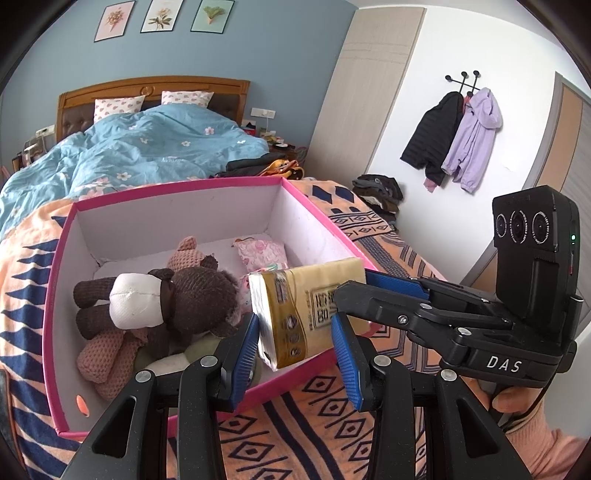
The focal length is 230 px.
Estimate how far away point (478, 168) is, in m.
0.941
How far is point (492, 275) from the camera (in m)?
1.034
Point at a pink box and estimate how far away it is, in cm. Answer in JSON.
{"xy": [177, 188], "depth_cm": 23.7}
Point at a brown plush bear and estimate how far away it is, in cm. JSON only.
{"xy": [185, 299], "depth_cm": 15.5}
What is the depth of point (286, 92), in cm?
176.0
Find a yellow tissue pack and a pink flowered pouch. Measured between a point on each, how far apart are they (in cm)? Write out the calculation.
Yellow tissue pack: pixel (303, 314), depth ≈ 11.7 cm
Pink flowered pouch: pixel (260, 253), depth ≈ 30.1 cm
Gap in the image plane ≈ 6.4 cm
Depth gap = 30.1 − 11.7 = 18.4 cm
Total distance = √(gap in the image plane² + depth gap²) = √(6.4² + 18.4²) = 19.5 cm
